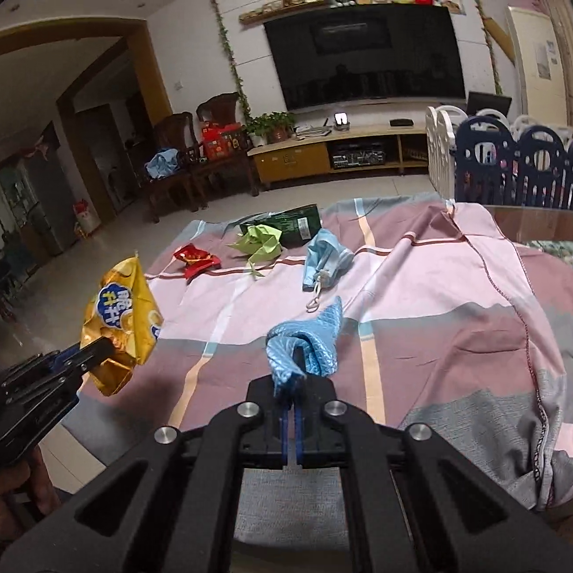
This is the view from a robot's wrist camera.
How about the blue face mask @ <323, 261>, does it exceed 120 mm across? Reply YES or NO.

NO

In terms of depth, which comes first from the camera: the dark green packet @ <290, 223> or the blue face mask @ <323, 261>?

blue face mask

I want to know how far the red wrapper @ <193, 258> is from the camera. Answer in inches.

18.9

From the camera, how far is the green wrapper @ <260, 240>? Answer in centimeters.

43.7

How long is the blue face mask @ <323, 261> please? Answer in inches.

3.1

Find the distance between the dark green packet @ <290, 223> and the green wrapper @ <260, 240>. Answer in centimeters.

5.8

